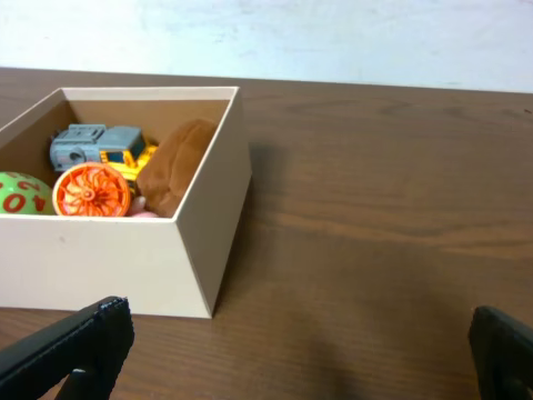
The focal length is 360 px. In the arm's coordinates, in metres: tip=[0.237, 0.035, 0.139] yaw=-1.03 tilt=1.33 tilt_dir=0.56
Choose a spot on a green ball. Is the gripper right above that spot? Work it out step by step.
Green ball: at (3, 192)
Going straight down, the gripper lands: below the image
Offset right in the image ~ -0.203 m
Offset up in the image ~ 0.136 m
Image right, in the arm's axes = (cos(yaw), sin(yaw)) = (cos(-1.03), sin(-1.03)) = (0.515, -0.857)
Image up, in the arm's axes = (-sin(yaw), cos(yaw)) = (0.857, 0.515)
Move = offset right * image right + offset up * image up = -0.203 * (0.515, -0.857) + 0.136 * (0.857, 0.515) = (0.012, 0.244) m
New position = tip + move = (0.237, 0.035) + (0.012, 0.244) = (0.249, 0.279) m
Distance to move = sqrt(0.012**2 + 0.244**2) = 0.244 m
Lined up (within 0.02 m)? 0.244 >= 0.02, so no
